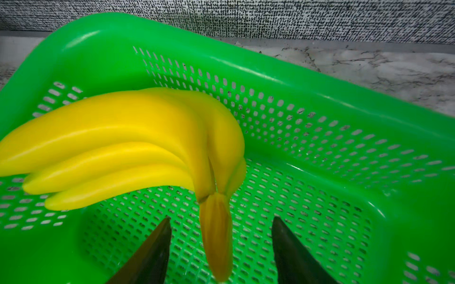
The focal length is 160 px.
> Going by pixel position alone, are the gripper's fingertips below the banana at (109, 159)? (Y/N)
Y
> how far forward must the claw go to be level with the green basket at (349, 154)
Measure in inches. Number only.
2.0
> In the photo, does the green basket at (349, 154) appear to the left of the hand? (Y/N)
N
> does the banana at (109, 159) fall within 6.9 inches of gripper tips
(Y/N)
Y
